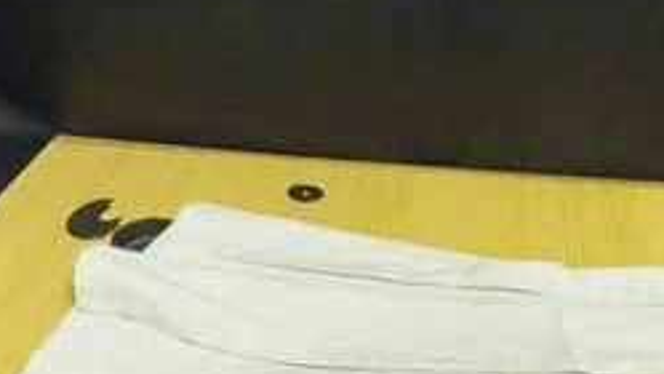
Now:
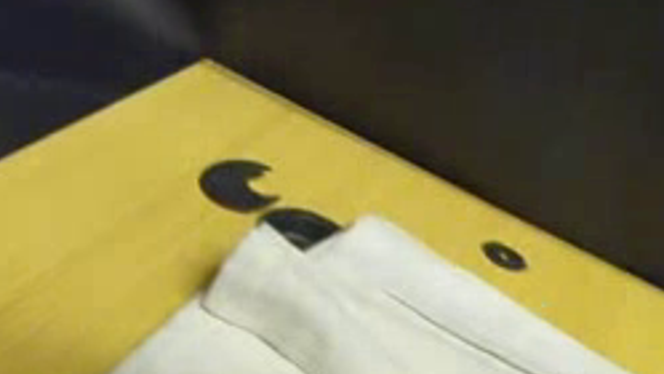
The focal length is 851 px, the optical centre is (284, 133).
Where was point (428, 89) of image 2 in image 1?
[194, 102]
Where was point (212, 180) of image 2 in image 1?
[74, 223]
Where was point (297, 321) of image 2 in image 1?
[134, 298]
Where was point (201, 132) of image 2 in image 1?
[63, 191]
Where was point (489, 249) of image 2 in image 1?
[292, 192]
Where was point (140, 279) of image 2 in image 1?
[38, 307]
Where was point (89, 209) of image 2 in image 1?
out of view
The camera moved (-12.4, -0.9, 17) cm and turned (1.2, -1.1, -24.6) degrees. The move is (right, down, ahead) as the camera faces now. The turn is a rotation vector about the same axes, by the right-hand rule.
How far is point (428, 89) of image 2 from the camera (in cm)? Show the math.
Same point in image 1: (194, 102)
Lens distortion: small
Corrected for the turn = (194, 102) rotated by (-1.2, 1.1, 24.6) degrees = (227, 88)
Parallax in x = 227 - 428 = -201 px
Pixels from centre = 227 - 284 = -57 px
Depth = (focal length · move right - pixels from centre · move ahead) / parallax = (851 · (-12.4) - (-57) · 17) / (-201) = (-10552.4 - (-969)) / (-201) = -9583.4 / (-201) = 47.7 cm
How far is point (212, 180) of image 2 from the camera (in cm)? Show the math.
Same point in image 1: (74, 223)
Lens distortion: too large to triangulate
Depth by eye ≈ 44.6 cm
